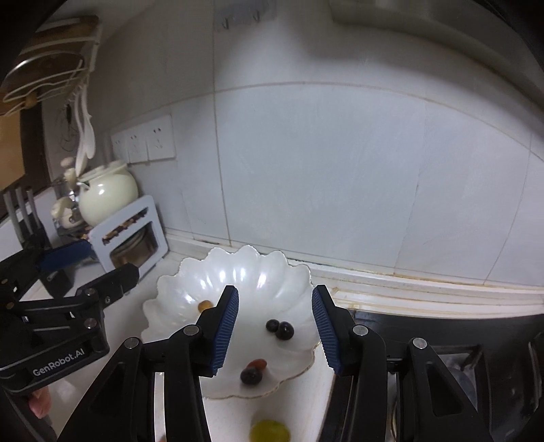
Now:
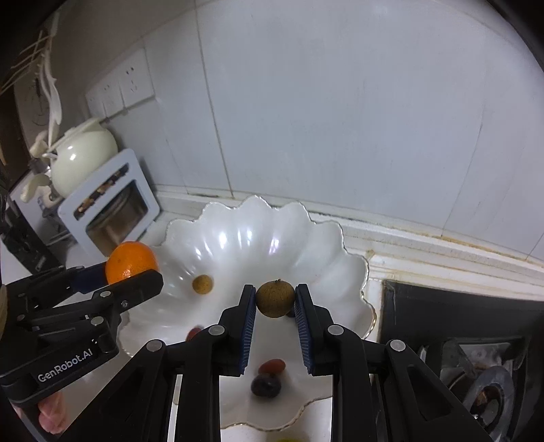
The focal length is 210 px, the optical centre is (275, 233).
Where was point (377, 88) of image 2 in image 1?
[335, 169]
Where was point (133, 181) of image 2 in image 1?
[150, 222]
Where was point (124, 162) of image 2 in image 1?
[145, 205]
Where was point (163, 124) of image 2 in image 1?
[179, 181]
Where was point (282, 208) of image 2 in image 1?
[268, 255]
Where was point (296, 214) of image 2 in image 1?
[278, 259]
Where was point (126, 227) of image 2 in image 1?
[138, 260]
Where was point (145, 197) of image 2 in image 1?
[157, 237]
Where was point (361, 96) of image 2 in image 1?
[324, 175]
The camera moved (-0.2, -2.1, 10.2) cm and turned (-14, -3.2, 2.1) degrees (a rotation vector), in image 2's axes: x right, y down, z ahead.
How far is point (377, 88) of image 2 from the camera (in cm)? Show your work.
Match in image 1: (335, 169)
Lens distortion: too large to triangulate
Estimated depth ≈ 15.5 cm
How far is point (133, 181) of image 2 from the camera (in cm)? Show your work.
Match in image 1: (150, 222)
Lens distortion: too large to triangulate
Estimated depth ≈ 32.4 cm
